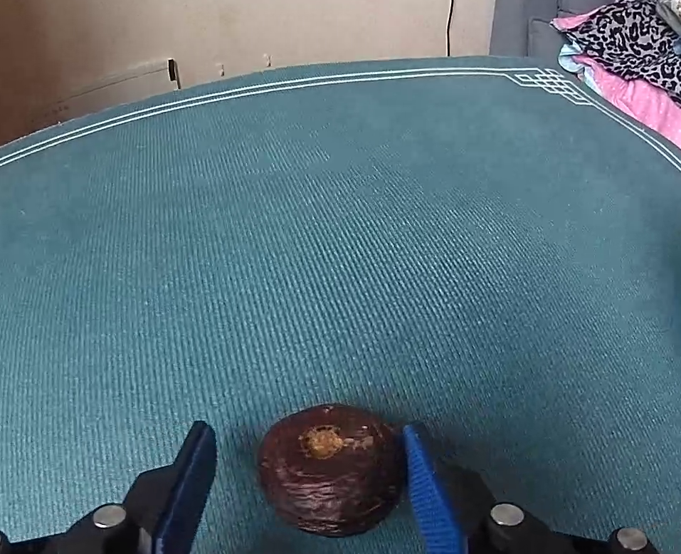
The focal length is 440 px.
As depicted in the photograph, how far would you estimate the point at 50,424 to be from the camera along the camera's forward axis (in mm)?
125

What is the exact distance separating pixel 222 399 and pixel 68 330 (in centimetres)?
7.4

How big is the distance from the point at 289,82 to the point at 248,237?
0.182 metres

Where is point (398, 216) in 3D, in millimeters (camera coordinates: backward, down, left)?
(-212, -30, -29)

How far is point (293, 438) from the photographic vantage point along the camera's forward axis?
114 millimetres

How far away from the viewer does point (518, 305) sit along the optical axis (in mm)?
179

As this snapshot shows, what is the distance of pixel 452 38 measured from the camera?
1.378 meters

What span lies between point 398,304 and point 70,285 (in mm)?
142

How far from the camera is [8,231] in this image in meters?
0.191

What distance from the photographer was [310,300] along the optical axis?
17.2cm

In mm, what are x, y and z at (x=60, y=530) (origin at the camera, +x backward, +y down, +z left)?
(-101, 79, 89)

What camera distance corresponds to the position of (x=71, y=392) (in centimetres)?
13.4

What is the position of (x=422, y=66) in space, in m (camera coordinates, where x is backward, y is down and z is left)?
(-0.358, -0.190, -0.076)

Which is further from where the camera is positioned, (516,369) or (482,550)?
(516,369)

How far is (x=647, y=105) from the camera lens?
0.988m

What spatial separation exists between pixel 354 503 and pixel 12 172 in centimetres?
29.5

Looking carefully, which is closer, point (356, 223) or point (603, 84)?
point (356, 223)

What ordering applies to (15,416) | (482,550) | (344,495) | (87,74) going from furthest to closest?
(87,74) > (15,416) > (344,495) > (482,550)

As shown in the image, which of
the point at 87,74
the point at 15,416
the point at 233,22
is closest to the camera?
the point at 15,416

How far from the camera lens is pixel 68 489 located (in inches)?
4.36

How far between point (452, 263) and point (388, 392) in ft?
0.234

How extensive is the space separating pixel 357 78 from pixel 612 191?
20.9 cm

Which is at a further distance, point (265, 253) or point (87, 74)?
point (87, 74)
